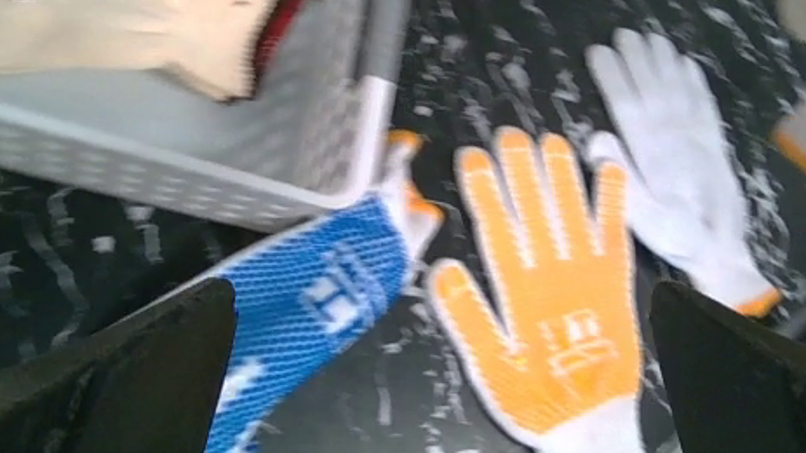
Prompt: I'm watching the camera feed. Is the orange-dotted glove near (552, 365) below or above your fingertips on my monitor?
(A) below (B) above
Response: (A) below

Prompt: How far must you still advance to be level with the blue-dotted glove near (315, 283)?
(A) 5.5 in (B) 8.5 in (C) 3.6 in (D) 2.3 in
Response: (C) 3.6 in

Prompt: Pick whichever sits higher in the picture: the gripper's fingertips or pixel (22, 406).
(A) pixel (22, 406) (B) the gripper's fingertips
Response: (B) the gripper's fingertips

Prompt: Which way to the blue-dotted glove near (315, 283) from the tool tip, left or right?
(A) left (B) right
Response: (A) left

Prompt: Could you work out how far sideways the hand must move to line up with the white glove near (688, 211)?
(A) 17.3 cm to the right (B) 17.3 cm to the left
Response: (A) 17.3 cm to the right

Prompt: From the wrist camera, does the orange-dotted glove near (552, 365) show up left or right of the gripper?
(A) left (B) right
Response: (B) right

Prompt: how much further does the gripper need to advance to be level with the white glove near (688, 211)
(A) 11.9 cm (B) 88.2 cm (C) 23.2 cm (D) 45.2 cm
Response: (C) 23.2 cm

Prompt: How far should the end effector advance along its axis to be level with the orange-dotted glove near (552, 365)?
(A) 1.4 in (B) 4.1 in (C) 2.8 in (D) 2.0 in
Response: (B) 4.1 in

